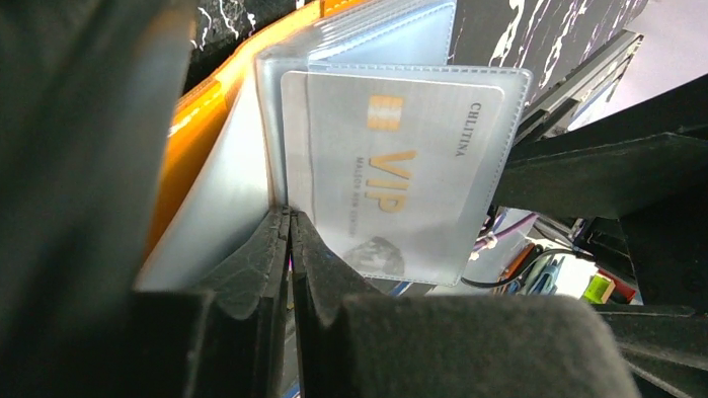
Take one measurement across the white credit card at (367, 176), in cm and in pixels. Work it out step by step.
Physical size: about 6.0 cm
Edges: (287, 176), (497, 176)
Apparent size = 497 - 287 = 210 px
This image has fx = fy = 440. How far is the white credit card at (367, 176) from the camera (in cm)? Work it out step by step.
Distance = focal length * physical size / apparent size = 440 * 6.0 / 210 = 12.6 cm
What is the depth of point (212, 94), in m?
0.097
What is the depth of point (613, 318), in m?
0.110
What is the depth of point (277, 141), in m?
0.125
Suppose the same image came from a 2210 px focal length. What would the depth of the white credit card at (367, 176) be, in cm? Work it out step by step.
Distance = focal length * physical size / apparent size = 2210 * 6.0 / 210 = 63.1 cm
